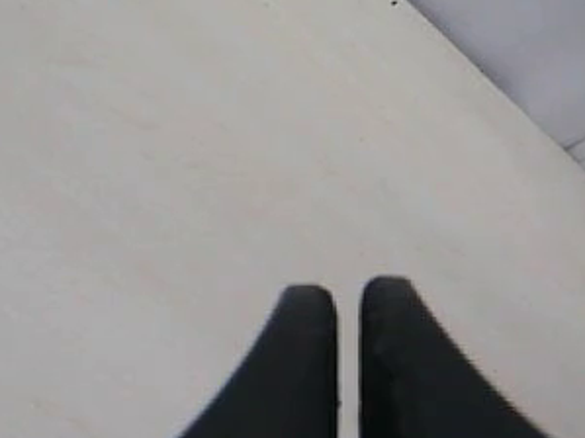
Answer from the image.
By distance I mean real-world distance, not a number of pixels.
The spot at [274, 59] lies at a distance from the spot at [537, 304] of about 221 millimetres.
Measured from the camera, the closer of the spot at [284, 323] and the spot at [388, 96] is the spot at [284, 323].
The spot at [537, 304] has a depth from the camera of 593 millimetres.
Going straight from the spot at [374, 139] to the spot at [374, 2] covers 156 millimetres.
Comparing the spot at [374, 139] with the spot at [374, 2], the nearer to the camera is the spot at [374, 139].
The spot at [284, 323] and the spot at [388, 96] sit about 508 millimetres from each other.
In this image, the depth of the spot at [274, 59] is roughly 525 millimetres.
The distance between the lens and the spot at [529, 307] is 581 millimetres.
